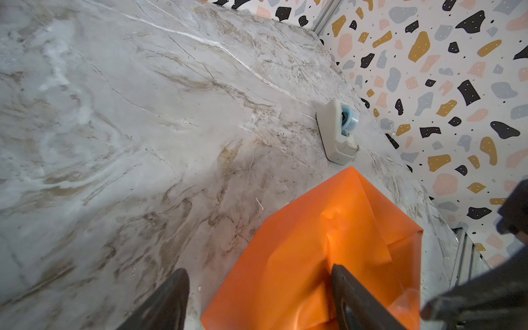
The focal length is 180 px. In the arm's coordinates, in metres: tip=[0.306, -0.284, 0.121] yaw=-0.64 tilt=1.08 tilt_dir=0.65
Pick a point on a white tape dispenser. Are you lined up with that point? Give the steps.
White tape dispenser: at (339, 131)
Spot straight below the gripper: (261, 276)
Gap right in the image ≈ 0.201 m
Gap up in the image ≈ 0.234 m
Image right, in the arm's axes = (cos(yaw), sin(yaw)) = (cos(-0.64), sin(-0.64)) = (0.802, -0.597)
Image up, in the arm's axes = (-sin(yaw), cos(yaw)) = (0.597, 0.802)
Move = gap right × image right + gap up × image up = 0.201 × (0.802, -0.597) + 0.234 × (0.597, 0.802) = (0.301, 0.068) m
Goal = tip + move = (0.306, -0.284) + (0.301, 0.068) = (0.607, -0.216) m
Length of the move = √(0.301² + 0.068²) = 0.309 m
Lined up (within 0.02 m)? 0.309 ≥ 0.02, so no
